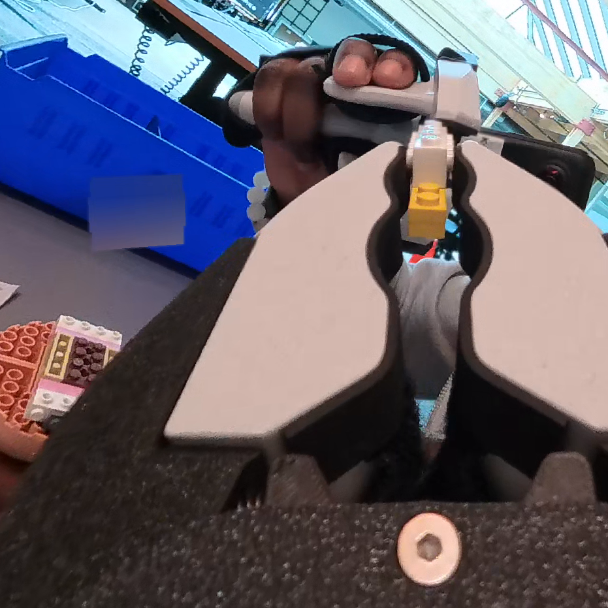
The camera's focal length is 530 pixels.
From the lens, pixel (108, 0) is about 486.4 cm away.
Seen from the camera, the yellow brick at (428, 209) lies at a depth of 11.7 cm.
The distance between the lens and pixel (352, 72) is 18.2 cm.
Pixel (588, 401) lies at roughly 6.4 cm from the camera.
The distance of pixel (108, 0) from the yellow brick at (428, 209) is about 577.9 cm.
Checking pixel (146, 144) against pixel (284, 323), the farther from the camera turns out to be pixel (146, 144).
